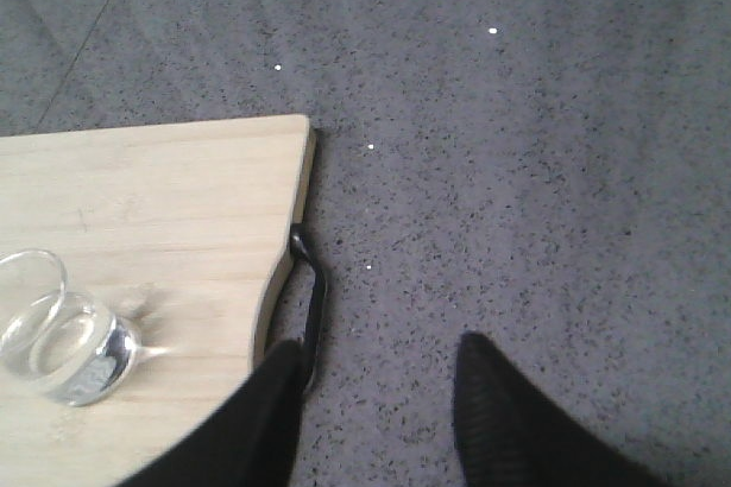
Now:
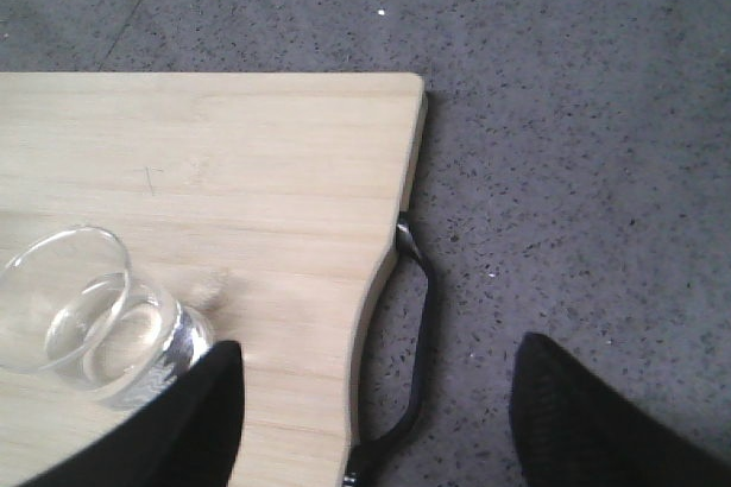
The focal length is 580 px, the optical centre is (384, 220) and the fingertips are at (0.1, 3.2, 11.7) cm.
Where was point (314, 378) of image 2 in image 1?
[224, 358]
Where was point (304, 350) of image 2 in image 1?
[216, 339]
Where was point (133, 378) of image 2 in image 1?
[75, 371]
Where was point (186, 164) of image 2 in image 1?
[113, 203]
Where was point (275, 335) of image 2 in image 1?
[191, 330]
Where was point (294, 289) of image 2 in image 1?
[206, 293]
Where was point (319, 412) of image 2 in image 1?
[228, 384]
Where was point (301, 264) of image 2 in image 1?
[212, 273]
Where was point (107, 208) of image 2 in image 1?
[47, 246]
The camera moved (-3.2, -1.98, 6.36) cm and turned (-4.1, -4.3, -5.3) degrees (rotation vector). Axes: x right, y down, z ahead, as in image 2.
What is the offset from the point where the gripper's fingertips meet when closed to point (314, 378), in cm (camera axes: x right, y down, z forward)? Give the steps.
In image 1: (224, 358)
Lens distortion: small
Without the rotation = (224, 358) rotated by (4.1, 4.3, 5.3) degrees = (262, 300)
Disparity in y = 300 - 378 = -78 px
Pixels from centre = 300 - 220 = 80 px
Depth = (focal length * move down - pixels from centre * move ahead) / disparity = (580 * (-1.98) - 80 * 6.36) / (-78) = (-1148.4 - 508.8) / (-78) = -1657.2 / (-78) = 21.2 cm
Right of the camera = (x - centre x) * depth / focal length = (314 - 384) * 21.2 / 580 = -2.6 cm
Down from the camera = (y - centre y) * depth / focal length = (378 - 220) * 21.2 / 580 = 5.8 cm
Offset = (right, down, depth) - fingertips = (-2.6, 5.8, 21.2) - (0.1, 3.2, 11.7) = (-2.7, 2.6, 9.5) cm
Between the fingers? no
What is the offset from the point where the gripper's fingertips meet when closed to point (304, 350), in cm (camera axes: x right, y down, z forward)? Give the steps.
In image 1: (216, 339)
Lens distortion: small
Without the rotation = (216, 339) rotated by (4.1, 4.3, 5.3) degrees = (256, 281)
Disparity in y = 281 - 350 = -69 px
Pixels from centre = 281 - 220 = 61 px
Depth = (focal length * move down - pixels from centre * move ahead) / disparity = (580 * (-1.98) - 61 * 6.36) / (-69) = (-1148.4 - 387.96) / (-69) = -1536.36 / (-69) = 22.3 cm
Right of the camera = (x - centre x) * depth / focal length = (304 - 384) * 22.3 / 580 = -3.1 cm
Down from the camera = (y - centre y) * depth / focal length = (350 - 220) * 22.3 / 580 = 5.0 cm
Offset = (right, down, depth) - fingertips = (-3.1, 5.0, 22.3) - (0.1, 3.2, 11.7) = (-3.2, 1.8, 10.6) cm
Between the fingers? no
